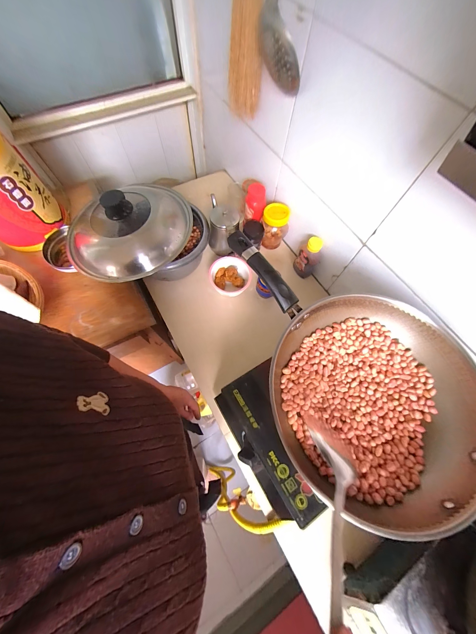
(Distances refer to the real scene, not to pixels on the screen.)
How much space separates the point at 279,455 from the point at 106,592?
35.8 cm

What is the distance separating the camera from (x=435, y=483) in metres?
0.356

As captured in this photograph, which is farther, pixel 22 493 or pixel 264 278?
pixel 264 278

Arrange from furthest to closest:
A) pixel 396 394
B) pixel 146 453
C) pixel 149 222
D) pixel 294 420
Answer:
pixel 149 222, pixel 396 394, pixel 294 420, pixel 146 453

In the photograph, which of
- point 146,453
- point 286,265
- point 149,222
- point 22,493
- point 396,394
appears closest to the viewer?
point 22,493

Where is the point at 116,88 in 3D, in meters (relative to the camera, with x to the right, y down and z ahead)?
(-0.394, -0.745, 0.733)

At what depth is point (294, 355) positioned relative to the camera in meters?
0.443

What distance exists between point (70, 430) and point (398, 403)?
516mm

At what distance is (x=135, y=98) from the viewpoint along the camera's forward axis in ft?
2.592

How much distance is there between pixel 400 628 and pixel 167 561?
1.525 ft

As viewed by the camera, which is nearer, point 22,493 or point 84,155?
point 22,493

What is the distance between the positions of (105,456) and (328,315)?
0.416 meters

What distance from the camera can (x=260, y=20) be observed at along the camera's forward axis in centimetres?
39.3

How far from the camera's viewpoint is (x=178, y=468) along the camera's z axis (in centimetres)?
25.6

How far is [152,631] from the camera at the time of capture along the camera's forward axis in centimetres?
16.7

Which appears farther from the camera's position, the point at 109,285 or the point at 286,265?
the point at 286,265

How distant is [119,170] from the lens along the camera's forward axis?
1115 mm

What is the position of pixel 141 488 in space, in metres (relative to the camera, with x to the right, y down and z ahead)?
(-0.090, 0.161, 0.211)

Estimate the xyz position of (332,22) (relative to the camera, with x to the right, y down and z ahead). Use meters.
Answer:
(0.147, -0.460, 0.352)

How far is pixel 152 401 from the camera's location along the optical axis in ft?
0.904

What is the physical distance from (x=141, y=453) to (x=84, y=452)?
56mm

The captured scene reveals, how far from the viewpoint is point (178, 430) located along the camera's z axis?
0.287m

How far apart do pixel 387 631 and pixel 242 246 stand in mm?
688
